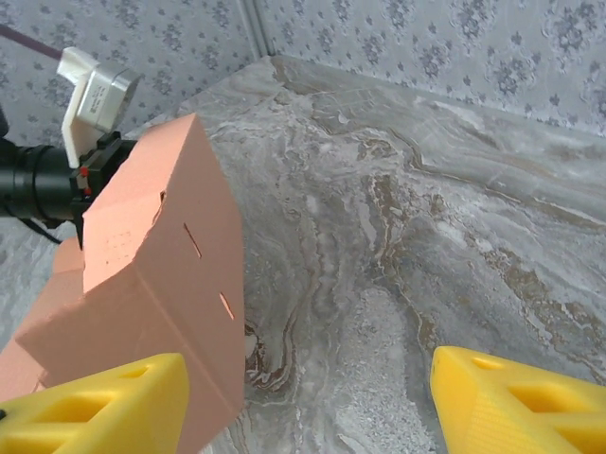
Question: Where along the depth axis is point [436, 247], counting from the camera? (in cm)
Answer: 35.3 centimetres

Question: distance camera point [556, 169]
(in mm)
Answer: 387 millimetres

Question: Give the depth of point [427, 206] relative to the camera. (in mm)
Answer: 392 millimetres

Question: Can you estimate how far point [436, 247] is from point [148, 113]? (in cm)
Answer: 63.5 centimetres

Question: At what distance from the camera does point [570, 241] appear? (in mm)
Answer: 325 millimetres

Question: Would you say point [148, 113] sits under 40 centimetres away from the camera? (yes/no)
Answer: No

